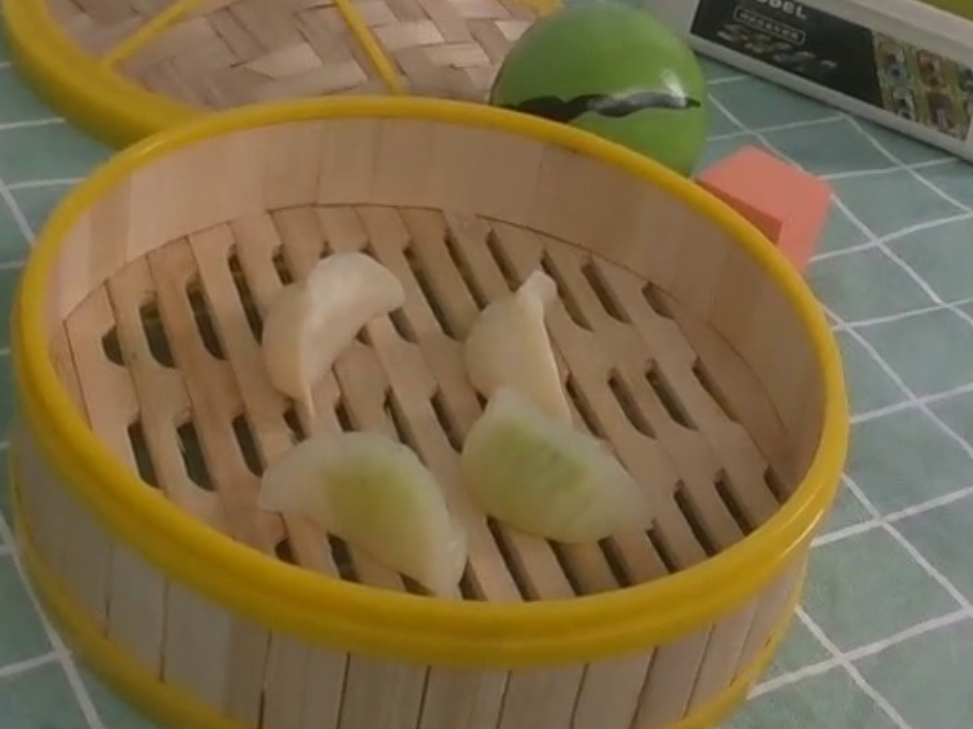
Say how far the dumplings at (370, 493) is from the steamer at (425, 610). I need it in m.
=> 0.059m
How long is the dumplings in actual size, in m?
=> 0.051m
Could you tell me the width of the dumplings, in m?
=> 0.029m
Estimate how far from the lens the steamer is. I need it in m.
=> 0.375m
